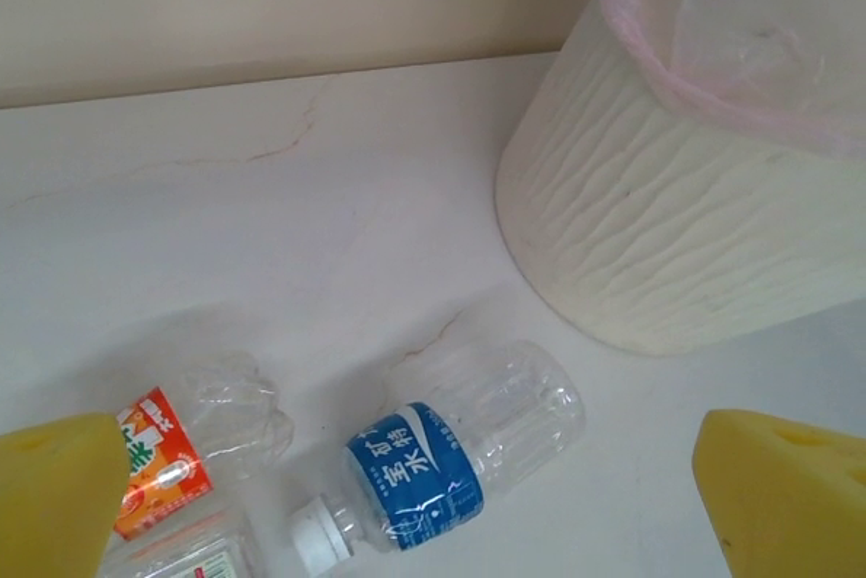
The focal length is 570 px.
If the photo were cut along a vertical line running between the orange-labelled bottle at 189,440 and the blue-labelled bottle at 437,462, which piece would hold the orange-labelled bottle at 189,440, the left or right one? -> left
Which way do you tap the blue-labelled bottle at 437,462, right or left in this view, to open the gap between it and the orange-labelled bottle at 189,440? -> right
